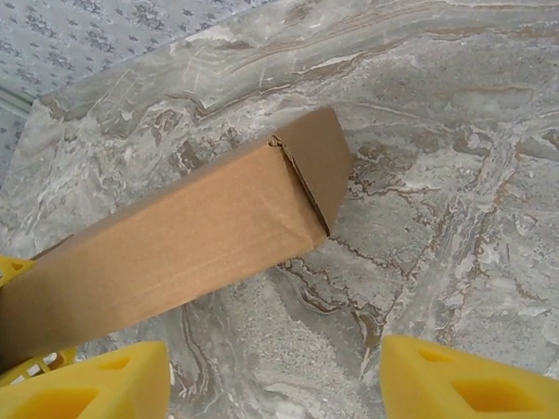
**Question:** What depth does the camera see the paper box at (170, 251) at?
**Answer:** 20.9 centimeters

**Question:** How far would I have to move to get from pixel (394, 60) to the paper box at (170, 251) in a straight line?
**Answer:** 26.1 centimeters

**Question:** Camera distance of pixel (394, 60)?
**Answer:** 36.1 centimeters

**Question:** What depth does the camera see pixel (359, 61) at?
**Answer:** 38.2 centimeters

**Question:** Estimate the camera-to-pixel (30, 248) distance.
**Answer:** 61.0 centimeters

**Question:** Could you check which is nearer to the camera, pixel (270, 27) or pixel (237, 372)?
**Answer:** pixel (237, 372)

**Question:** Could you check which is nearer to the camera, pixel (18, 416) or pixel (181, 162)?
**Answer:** pixel (18, 416)

